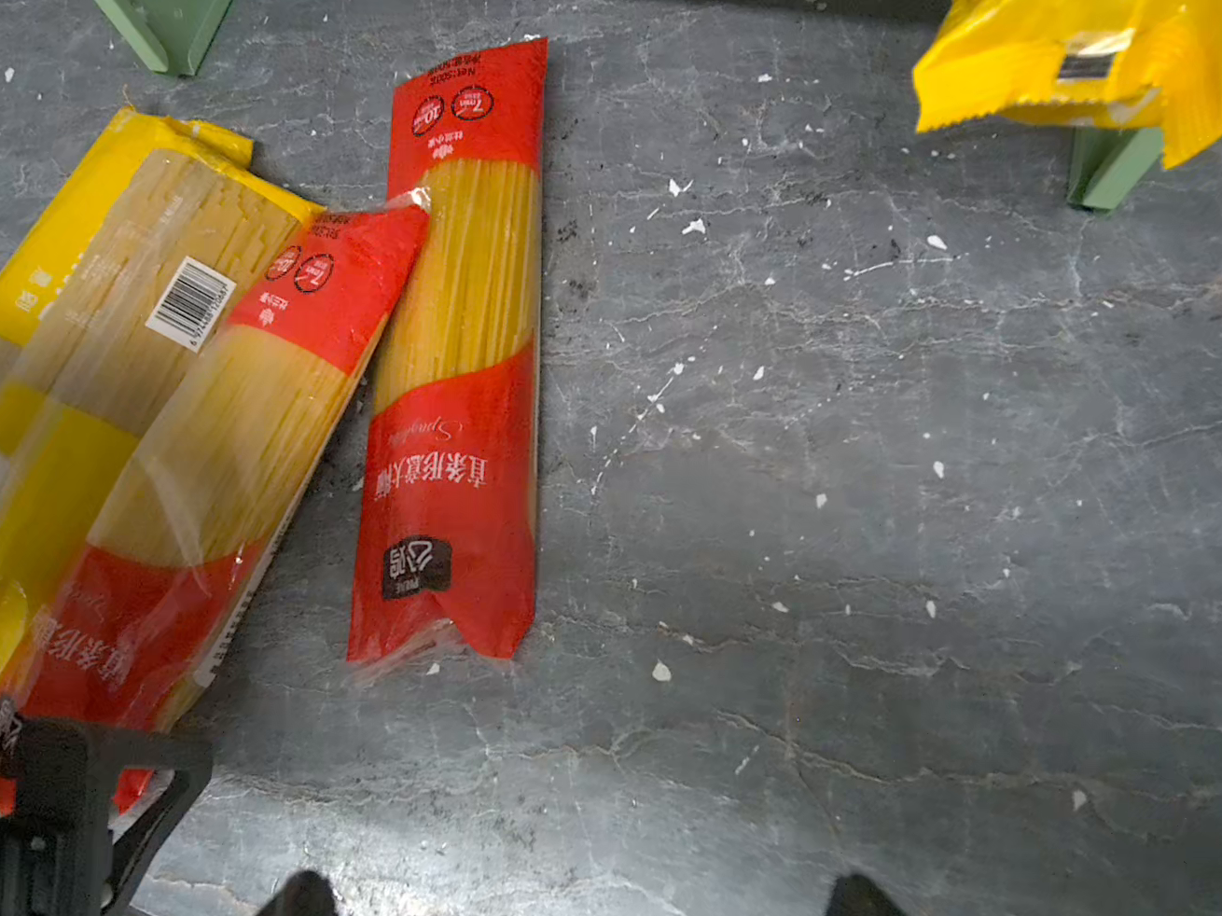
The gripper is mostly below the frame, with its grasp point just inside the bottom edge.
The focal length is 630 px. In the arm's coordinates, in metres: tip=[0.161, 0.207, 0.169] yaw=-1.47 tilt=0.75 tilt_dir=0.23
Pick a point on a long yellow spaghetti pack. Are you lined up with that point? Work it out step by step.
Long yellow spaghetti pack: at (1061, 55)
Spot straight below the gripper: (644, 801)
Error right in the picture ≈ 0.102 m
Error up in the picture ≈ 0.158 m
Picture right, in the arm's axes = (cos(yaw), sin(yaw)) = (cos(-1.47), sin(-1.47)) = (0.101, -0.995)
Picture up, in the arm's axes = (-sin(yaw), cos(yaw)) = (0.995, 0.101)
Move = error right · picture right + error up · picture up = 0.102 · (0.101, -0.995) + 0.158 · (0.995, 0.101) = (0.168, -0.086) m
Target = tip + move = (0.161, 0.207) + (0.168, -0.086) = (0.329, 0.121) m
Length of the move = √(0.168² + (-0.086)²) = 0.189 m
Lined up (within 0.02 m)? 0.189 ≥ 0.02, so no
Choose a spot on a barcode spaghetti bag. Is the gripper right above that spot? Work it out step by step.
Barcode spaghetti bag: at (445, 556)
Spot straight below the gripper: (644, 801)
Error right in the picture ≈ -0.074 m
Error up in the picture ≈ 0.085 m
Picture right, in the arm's axes = (cos(yaw), sin(yaw)) = (cos(-1.47), sin(-1.47)) = (0.101, -0.995)
Picture up, in the arm's axes = (-sin(yaw), cos(yaw)) = (0.995, 0.101)
Move = error right · picture right + error up · picture up = -0.074 · (0.101, -0.995) + 0.085 · (0.995, 0.101) = (0.077, 0.082) m
Target = tip + move = (0.161, 0.207) + (0.077, 0.082) = (0.238, 0.289) m
Length of the move = √(0.077² + 0.082²) = 0.112 m
Lined up (within 0.02 m)? 0.112 ≥ 0.02, so no
